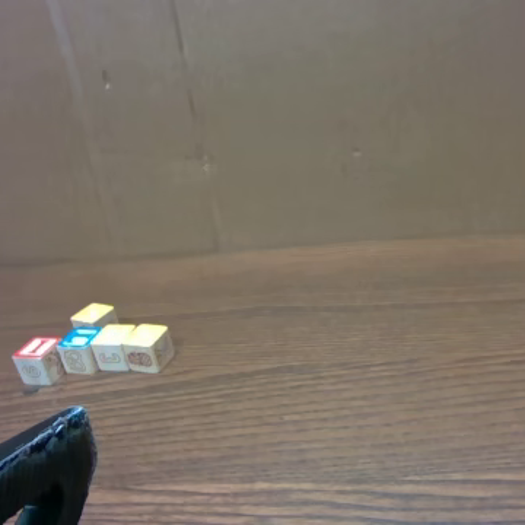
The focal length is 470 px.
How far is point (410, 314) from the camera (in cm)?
46.7
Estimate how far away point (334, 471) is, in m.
0.308
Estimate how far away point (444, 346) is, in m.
0.416
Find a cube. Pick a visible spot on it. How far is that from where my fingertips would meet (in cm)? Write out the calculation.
Where the fingertips would meet: pixel (318, 434), depth ≈ 9.5 cm
Cube: pixel (37, 359), depth ≈ 40.5 cm
Forward = object depth - fingertip depth = 40.5 - 9.5 = 31.0 cm
Right of the fingertips ≈ -24.3 cm
Down from the fingertips ≈ 5.1 cm
Total distance = √(forward² + right² + down²) = √(31.0² + (-24.3)² + 5.1²) = 39.7 cm
